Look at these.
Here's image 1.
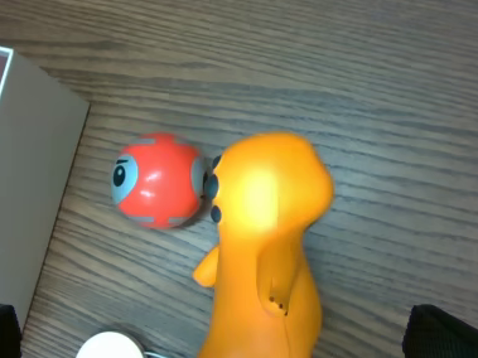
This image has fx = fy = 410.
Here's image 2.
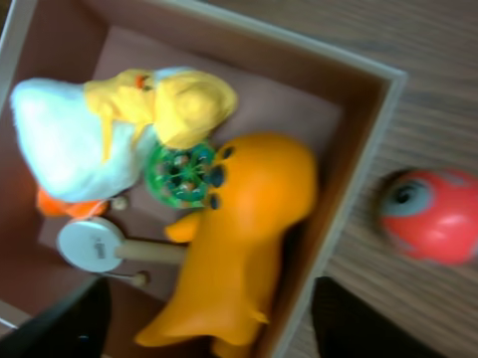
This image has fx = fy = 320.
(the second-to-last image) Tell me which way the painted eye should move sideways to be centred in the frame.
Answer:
Right.
